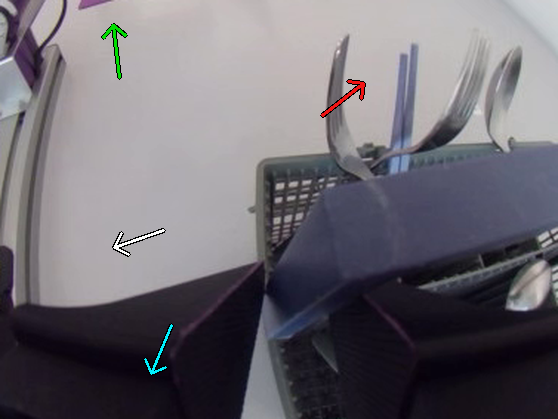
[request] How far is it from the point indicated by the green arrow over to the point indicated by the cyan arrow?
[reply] A straight line from the point indicated by the green arrow to the point indicated by the cyan arrow would be 20.1 inches long.
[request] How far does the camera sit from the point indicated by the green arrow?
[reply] The z-distance from the camera to the point indicated by the green arrow is 15.7 inches.
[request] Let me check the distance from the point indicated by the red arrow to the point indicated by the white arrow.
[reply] The Euclidean distance from the point indicated by the red arrow to the point indicated by the white arrow measures 12.3 inches.
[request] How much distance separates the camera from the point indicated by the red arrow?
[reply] Along the camera's viewing axis, the point indicated by the red arrow is 14.2 inches out.
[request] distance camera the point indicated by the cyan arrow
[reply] The point indicated by the cyan arrow is at a depth of 1.8 inches.
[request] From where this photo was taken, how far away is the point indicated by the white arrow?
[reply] The point indicated by the white arrow appears at a camera distance of 10.2 inches.
